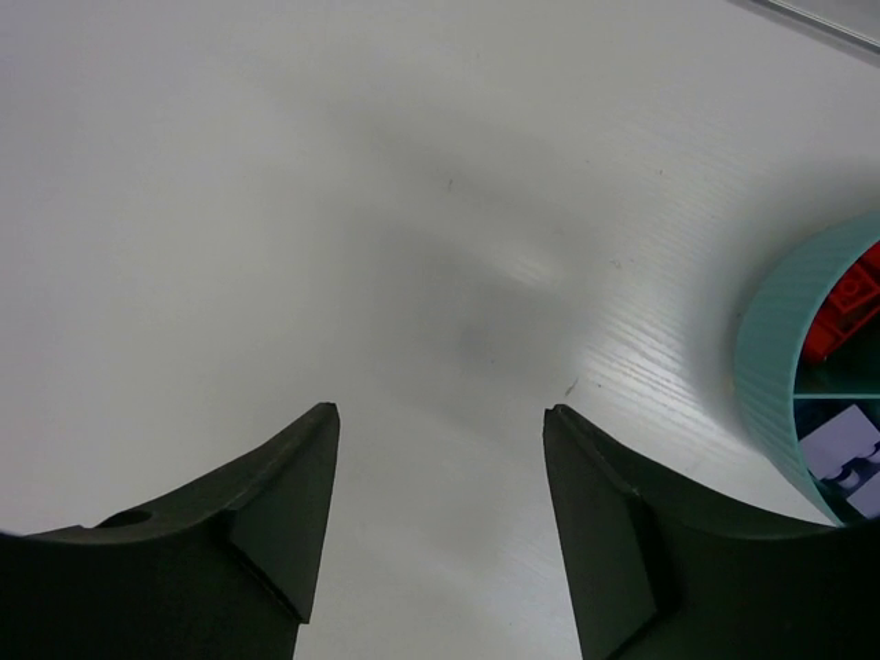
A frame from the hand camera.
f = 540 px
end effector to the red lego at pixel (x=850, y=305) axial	0.070 m
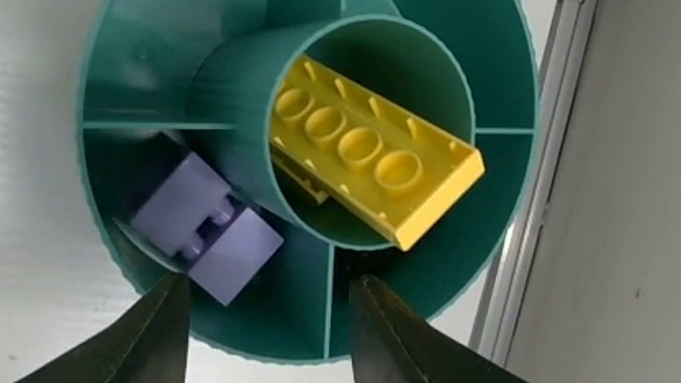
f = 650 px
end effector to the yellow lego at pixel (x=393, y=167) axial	0.039 m
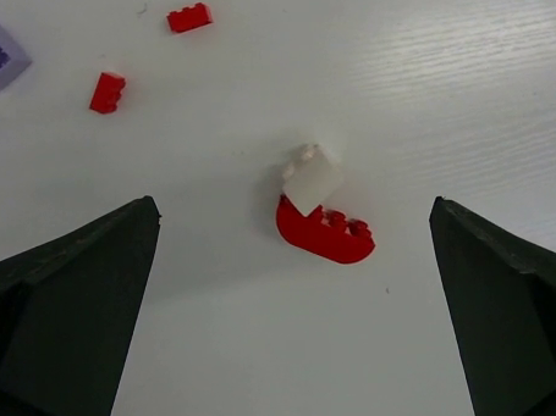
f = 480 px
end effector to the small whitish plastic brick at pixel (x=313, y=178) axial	0.078 m
